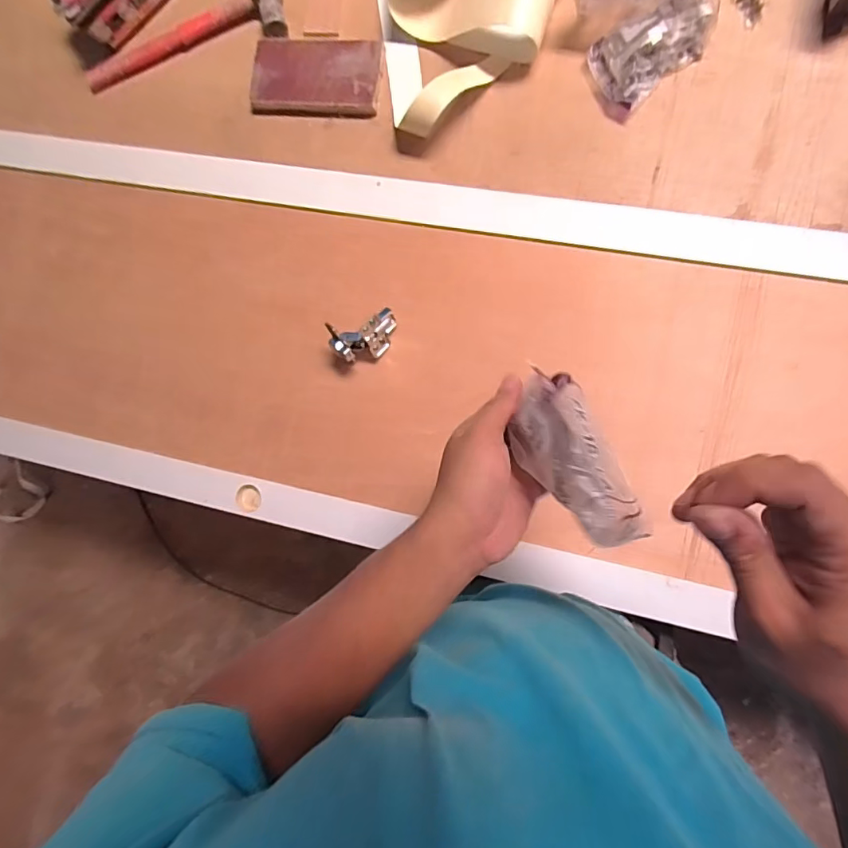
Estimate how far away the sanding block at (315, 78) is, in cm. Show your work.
Edges: (251, 75), (379, 81)
Physical size: about 16.4 cm
Size in pixels = sqrt((379 - 251)^2 + (81 - 75)^2) = 128 px
Focal length: about 490 px
Depth = focal length * physical size / size in pixels = 490 * 16.4 / 128 = 62.8 cm
